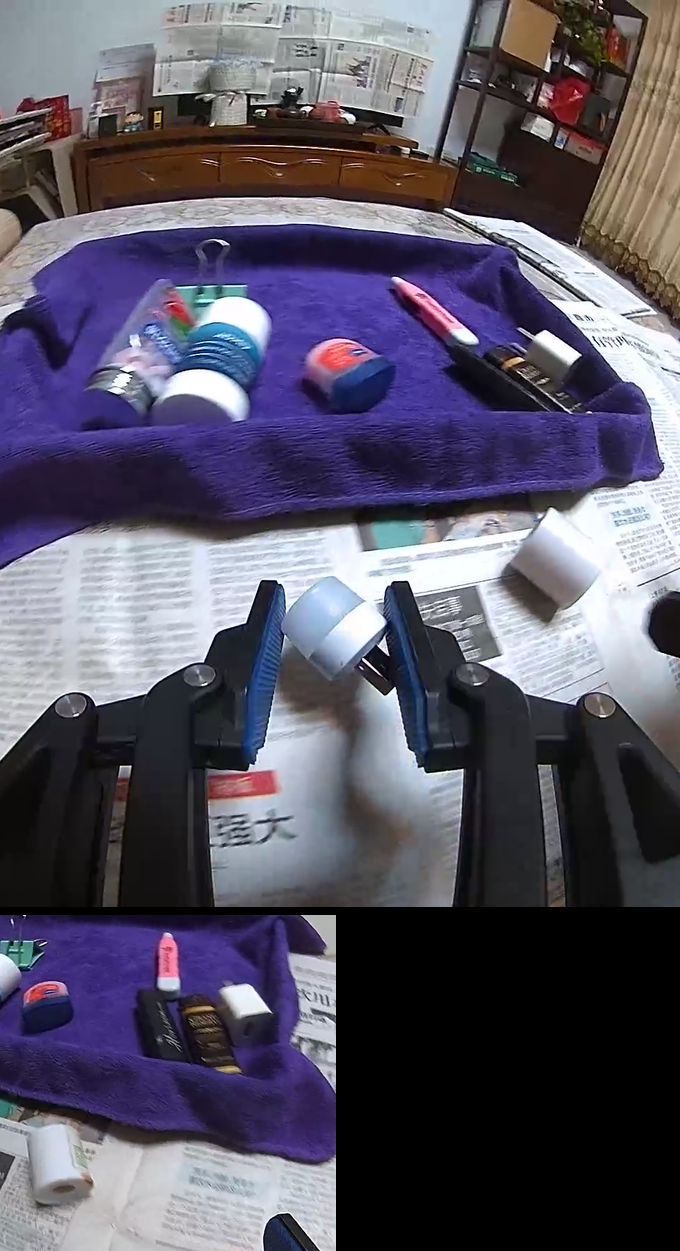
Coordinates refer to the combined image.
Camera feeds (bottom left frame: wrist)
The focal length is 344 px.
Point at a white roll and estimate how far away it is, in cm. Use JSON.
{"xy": [55, 1163], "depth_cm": 15.5}
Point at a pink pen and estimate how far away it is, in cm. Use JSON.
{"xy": [169, 962], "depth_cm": 24.0}
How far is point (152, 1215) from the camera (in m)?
0.163
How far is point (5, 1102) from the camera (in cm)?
21.0
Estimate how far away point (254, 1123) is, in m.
0.161
